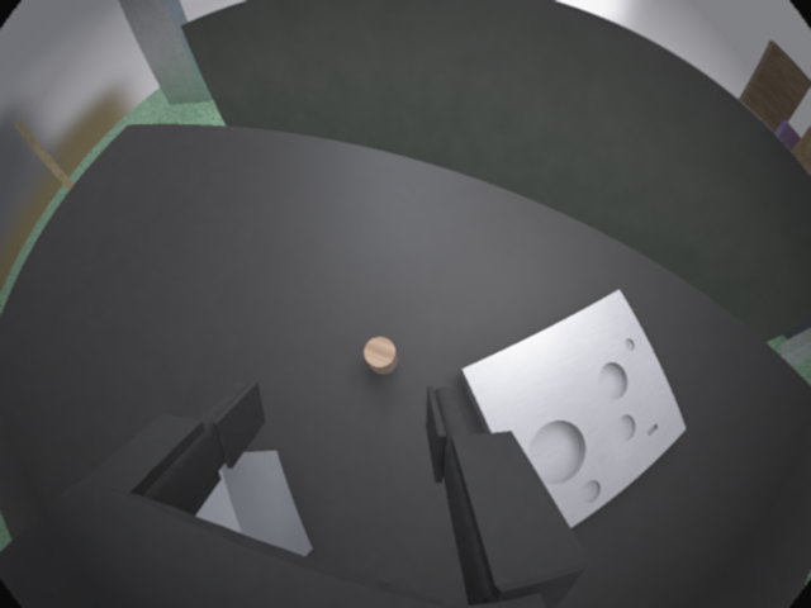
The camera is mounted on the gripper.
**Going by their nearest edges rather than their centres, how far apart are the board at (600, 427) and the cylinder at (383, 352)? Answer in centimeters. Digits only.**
4.6

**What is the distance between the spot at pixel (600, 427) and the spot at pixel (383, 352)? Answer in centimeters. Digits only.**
17.1

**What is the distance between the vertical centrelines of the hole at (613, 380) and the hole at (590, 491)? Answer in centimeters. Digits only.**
8.7

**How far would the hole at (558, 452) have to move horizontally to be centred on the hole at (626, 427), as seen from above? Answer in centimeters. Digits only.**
6.4

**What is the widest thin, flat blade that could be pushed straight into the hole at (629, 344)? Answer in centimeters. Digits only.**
1.1

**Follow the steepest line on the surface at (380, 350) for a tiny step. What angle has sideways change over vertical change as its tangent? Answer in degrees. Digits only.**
90

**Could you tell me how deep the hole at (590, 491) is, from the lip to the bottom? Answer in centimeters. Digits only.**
0.4

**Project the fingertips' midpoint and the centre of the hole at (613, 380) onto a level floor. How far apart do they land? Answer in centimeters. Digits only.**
18.9

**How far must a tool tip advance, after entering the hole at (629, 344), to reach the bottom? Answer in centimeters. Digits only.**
0.3

